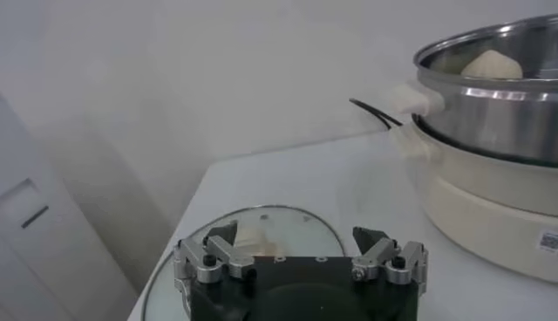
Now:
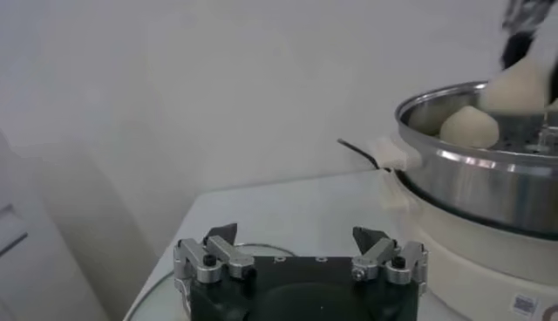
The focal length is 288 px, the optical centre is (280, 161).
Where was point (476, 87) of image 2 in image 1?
[499, 31]
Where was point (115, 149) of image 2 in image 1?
[124, 121]
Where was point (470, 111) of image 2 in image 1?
[492, 54]
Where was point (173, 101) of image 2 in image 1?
[179, 68]
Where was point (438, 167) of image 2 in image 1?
[462, 107]
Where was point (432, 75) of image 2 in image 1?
[446, 27]
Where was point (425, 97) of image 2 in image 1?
[444, 43]
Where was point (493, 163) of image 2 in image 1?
[522, 94]
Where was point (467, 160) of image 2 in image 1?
[494, 94]
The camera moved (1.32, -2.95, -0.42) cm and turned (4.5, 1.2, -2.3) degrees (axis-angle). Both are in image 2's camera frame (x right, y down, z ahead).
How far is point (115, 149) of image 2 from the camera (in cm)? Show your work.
Match in image 1: (124, 121)
Lens distortion: small
Without the rotation = (124, 121) rotated by (-4.5, -1.2, 2.3) degrees = (119, 137)
Disparity in y = 137 - 149 = -12 px
Pixels from centre = 137 - 161 = -24 px
Depth = (focal length * move down - pixels from centre * move ahead) / disparity = (288 * (-2.95) - (-24) * (-0.42)) / (-12) = (-849.6 - 10.08) / (-12) = -859.68 / (-12) = 71.6 cm
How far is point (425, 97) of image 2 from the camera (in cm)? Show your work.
Match in image 1: (444, 43)
Lens distortion: small
Without the rotation = (444, 43) rotated by (-4.5, -1.2, 2.3) degrees = (436, 76)
Disparity in y = 76 - 97 = -21 px
Pixels from centre = 76 - 161 = -85 px
Depth = (focal length * move down - pixels from centre * move ahead) / disparity = (288 * (-2.95) - (-85) * (-0.42)) / (-21) = (-849.6 - 35.7) / (-21) = -885.3 / (-21) = 42.2 cm
